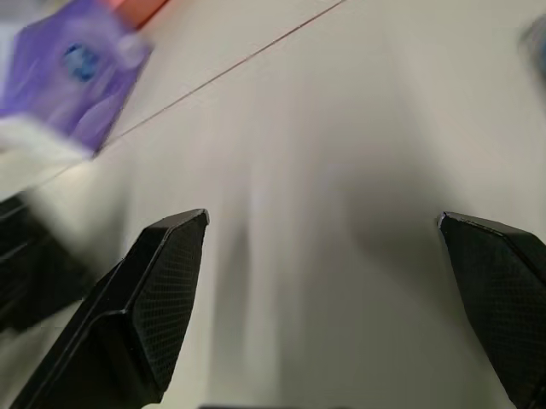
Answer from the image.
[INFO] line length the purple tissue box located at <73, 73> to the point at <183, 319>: 27 cm.
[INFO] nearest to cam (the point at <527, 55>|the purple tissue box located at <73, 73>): The point at <527, 55>.
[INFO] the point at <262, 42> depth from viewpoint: 21 cm.
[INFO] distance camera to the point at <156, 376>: 7 cm.
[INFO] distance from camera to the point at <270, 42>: 20 cm.
